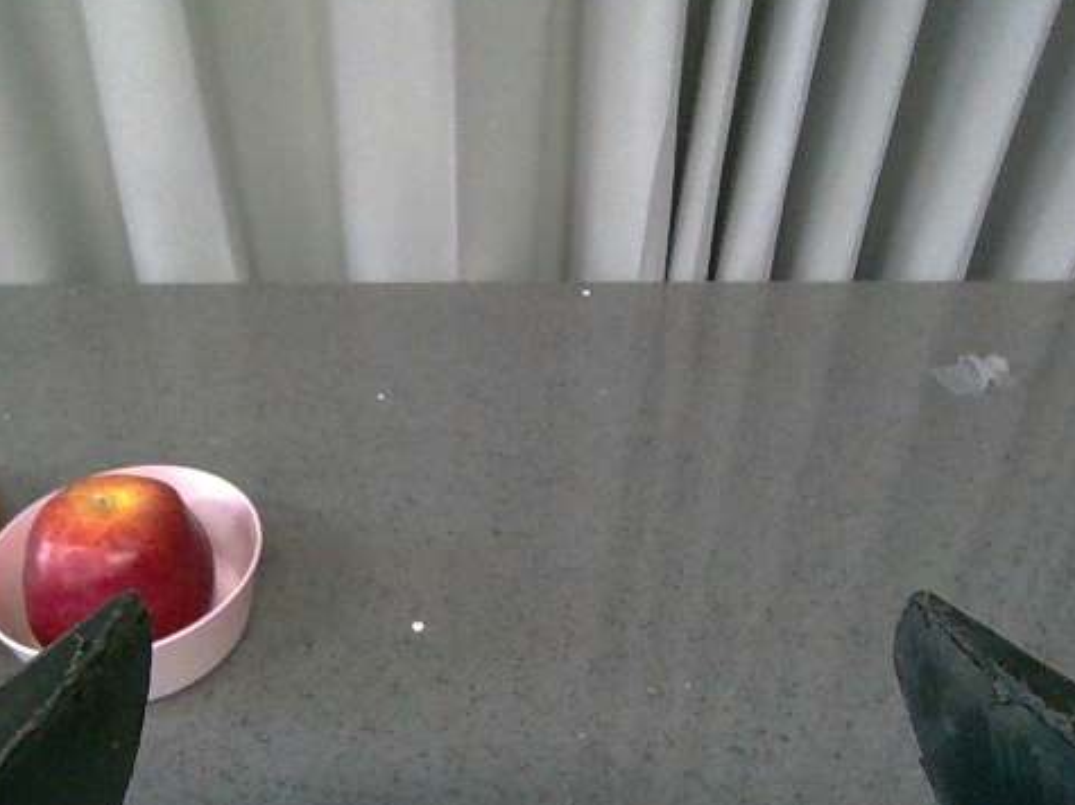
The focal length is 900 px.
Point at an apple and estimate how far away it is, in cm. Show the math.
Pixel: (114, 534)
Edges: (26, 562), (211, 551)
Apparent span = √((211 − 26)² + (562 − 551)²) = 185 px
True span ≈ 7.3 cm
Distance = focal length × true span / apparent span = 900 × 7.3 / 185 = 35.5 cm
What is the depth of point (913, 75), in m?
0.638
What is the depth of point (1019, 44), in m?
0.602
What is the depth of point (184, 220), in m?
0.705
